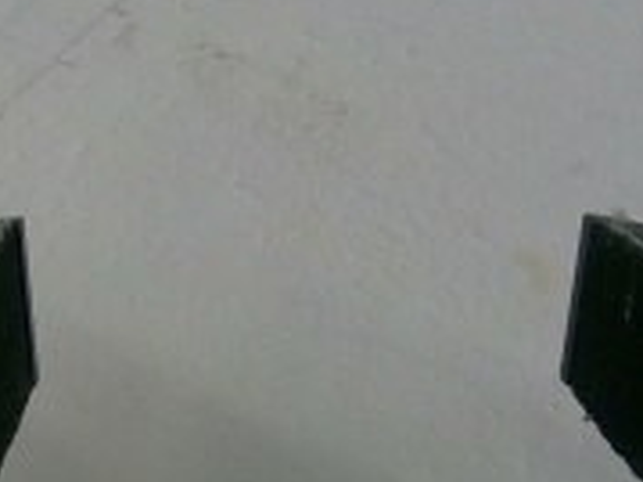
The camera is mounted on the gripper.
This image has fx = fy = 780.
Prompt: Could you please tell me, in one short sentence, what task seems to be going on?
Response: No clear task is visible, as the gripper is open with nothing between its fingers.

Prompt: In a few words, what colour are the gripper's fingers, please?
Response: Black or very dark

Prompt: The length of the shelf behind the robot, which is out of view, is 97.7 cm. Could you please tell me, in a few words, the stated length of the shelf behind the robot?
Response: 97.7 cm

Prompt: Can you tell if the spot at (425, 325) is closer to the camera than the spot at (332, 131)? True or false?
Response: true

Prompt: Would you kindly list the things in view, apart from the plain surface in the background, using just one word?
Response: Gripper

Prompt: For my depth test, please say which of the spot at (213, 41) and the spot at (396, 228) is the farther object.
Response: Depth comparison of the spot at (213, 41) and the spot at (396, 228): the farther is the spot at (213, 41).

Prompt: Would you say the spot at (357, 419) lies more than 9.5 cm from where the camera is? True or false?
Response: true

